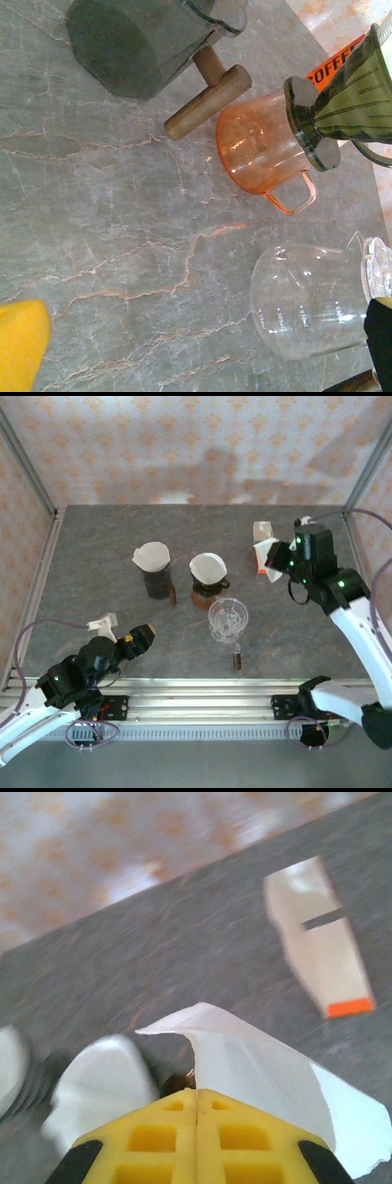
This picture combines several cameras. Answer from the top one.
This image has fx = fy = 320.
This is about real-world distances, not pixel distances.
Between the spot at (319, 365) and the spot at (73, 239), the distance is 32.2 cm.
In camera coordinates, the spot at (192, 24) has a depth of 19.7 cm.
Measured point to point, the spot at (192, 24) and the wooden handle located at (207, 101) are 5.4 cm apart.
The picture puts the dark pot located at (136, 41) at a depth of 22.0 cm.
